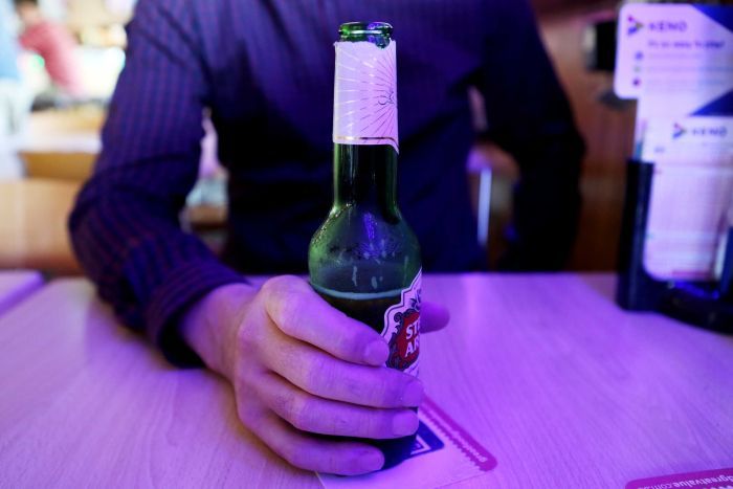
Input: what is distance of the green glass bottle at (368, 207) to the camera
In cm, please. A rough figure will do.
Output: Roughly 47 cm.
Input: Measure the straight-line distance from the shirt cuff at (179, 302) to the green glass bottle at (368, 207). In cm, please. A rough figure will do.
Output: About 18 cm, straight-line.
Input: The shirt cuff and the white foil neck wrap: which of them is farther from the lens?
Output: The shirt cuff.
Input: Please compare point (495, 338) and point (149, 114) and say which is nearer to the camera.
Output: Point (495, 338) is closer to the camera.
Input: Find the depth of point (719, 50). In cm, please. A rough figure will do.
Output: Approximately 64 cm.
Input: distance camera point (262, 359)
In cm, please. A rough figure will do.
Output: That's 48 cm.
